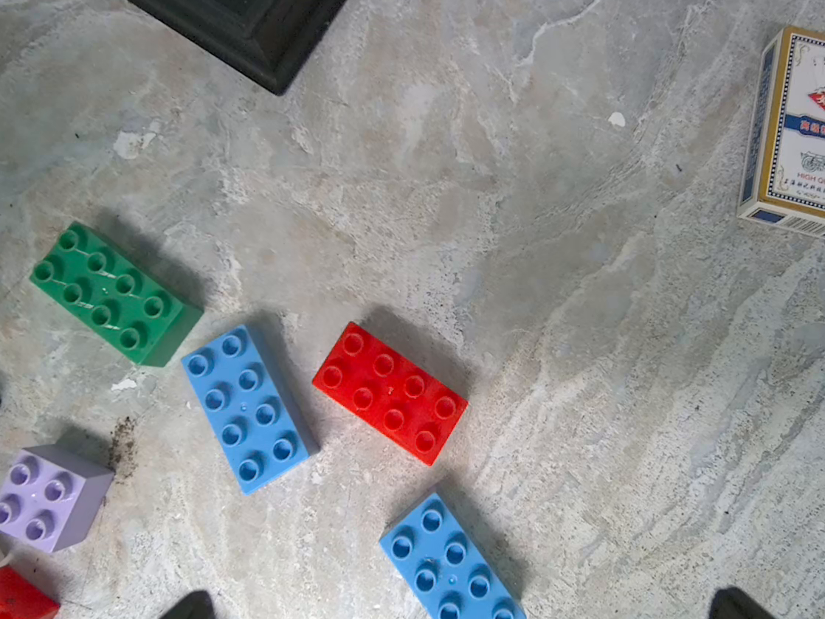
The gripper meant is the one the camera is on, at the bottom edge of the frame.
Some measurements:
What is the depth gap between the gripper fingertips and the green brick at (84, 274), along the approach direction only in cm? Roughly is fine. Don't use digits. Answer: Fourteen centimetres
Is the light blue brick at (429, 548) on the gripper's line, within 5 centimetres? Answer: No
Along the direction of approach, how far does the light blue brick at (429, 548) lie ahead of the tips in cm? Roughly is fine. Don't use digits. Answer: Nine centimetres
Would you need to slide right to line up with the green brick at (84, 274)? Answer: No
